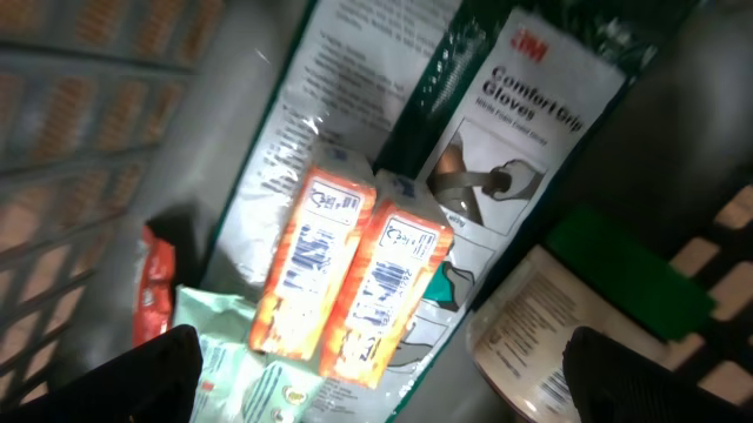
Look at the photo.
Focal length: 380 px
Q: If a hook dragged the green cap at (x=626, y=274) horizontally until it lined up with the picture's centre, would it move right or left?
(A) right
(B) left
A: (B)
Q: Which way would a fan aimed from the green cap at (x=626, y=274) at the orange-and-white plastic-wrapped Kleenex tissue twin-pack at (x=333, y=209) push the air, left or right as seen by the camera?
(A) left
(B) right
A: (A)
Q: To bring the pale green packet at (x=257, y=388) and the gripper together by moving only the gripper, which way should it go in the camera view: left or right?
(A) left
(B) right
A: (A)
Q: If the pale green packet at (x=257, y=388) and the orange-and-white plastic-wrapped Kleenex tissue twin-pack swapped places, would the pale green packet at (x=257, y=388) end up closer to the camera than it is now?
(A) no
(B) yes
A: (B)
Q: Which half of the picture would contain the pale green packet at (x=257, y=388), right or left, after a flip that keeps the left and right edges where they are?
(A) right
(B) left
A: (B)
